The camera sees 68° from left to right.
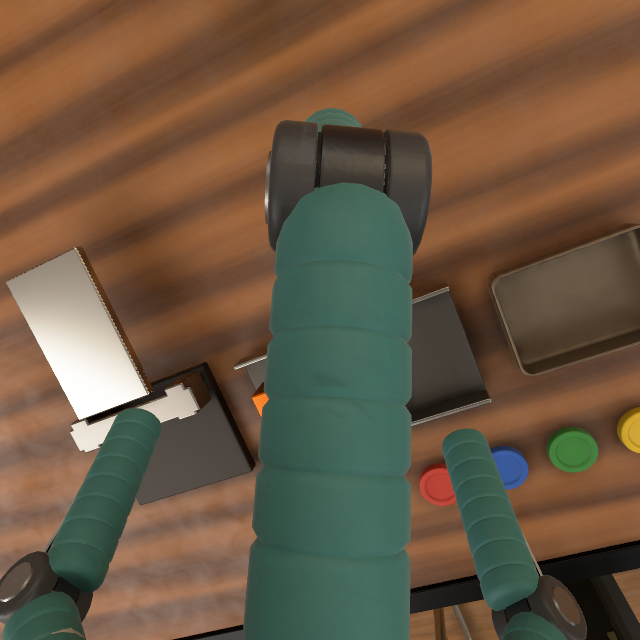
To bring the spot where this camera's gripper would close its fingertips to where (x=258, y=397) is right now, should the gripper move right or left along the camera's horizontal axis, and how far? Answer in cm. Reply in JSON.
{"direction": "left", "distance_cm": 5.1}

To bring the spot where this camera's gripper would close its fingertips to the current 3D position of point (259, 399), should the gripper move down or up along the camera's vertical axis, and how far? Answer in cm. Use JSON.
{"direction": "down", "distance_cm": 5.9}

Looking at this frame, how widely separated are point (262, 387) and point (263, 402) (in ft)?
0.06

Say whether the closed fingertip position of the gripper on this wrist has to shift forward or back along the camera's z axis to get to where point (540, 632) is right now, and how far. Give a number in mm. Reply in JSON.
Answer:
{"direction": "back", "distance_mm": 31}

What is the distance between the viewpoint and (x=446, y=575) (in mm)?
478

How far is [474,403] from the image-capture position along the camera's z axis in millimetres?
395

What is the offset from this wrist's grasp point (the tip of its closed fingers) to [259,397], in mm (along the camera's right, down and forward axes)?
(-50, 57, 280)

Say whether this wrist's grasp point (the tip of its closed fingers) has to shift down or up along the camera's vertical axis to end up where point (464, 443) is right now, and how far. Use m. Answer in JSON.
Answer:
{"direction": "down", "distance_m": 0.026}

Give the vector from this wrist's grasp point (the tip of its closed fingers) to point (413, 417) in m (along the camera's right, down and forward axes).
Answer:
(0.085, 0.075, 0.285)

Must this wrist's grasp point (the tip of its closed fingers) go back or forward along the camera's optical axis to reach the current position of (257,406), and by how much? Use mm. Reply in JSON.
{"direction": "forward", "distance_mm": 283}

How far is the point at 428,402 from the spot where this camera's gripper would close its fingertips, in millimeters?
317

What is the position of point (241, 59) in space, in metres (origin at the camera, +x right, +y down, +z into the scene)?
(-0.066, -0.217, 0.395)

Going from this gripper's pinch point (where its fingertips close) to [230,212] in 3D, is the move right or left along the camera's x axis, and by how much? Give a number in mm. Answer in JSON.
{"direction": "left", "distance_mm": 78}

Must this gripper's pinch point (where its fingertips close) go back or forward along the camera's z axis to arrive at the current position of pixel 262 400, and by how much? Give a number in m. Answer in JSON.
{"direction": "forward", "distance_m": 0.280}

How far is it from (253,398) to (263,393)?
11mm

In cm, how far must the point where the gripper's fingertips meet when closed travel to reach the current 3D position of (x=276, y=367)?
8.9

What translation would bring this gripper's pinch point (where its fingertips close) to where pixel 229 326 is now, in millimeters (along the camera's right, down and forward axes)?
(-84, -4, 324)

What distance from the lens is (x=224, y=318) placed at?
45.3 cm

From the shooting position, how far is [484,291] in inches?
15.97
